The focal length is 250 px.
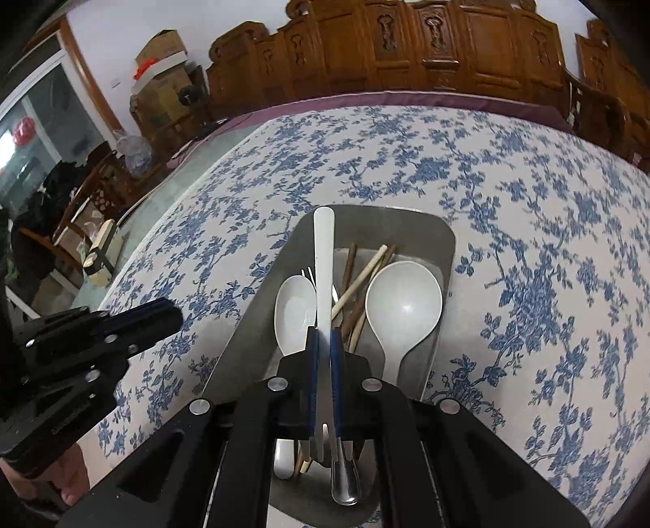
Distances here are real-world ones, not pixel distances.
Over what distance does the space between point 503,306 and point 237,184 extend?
43.0cm

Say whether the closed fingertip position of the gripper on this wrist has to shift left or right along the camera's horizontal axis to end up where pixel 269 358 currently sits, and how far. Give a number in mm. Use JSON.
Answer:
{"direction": "left", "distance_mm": 45}

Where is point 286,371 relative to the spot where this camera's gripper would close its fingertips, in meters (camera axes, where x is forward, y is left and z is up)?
(-0.039, 0.015, -0.001)

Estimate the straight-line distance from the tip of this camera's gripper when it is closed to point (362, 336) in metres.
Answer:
0.064

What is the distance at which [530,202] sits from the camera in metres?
0.208

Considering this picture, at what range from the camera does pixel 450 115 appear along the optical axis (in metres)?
0.373

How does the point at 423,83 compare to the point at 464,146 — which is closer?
the point at 464,146

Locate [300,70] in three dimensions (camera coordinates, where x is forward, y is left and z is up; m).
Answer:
(1.014, 0.127, 1.097)

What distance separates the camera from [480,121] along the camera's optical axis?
34.0 cm

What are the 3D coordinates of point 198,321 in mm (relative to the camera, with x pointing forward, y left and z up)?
(246, 136, -52)

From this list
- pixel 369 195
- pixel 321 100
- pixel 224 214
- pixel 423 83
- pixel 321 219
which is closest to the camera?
pixel 321 219

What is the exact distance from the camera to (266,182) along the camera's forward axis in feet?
1.232

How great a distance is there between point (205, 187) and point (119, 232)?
0.285 m

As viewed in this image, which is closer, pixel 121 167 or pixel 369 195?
pixel 369 195

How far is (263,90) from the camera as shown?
1.193 metres

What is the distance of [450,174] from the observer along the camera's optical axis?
270 millimetres

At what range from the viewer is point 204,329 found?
0.781ft

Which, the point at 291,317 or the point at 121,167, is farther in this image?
the point at 121,167

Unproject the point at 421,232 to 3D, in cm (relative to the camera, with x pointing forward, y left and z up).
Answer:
(17.9, -7.5, 3.2)

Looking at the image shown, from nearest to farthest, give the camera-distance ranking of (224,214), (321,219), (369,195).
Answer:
(321,219), (369,195), (224,214)

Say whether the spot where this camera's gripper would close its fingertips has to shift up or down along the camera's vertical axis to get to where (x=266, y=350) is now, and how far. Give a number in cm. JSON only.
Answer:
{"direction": "down", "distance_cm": 2.4}

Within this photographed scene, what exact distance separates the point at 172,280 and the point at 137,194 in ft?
4.738

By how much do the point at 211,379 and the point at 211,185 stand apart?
43.4cm

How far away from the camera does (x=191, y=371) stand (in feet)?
0.693

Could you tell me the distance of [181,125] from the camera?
1274 millimetres

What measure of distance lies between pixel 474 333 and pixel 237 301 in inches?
8.64

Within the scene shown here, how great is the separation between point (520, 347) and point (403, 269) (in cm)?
11.4
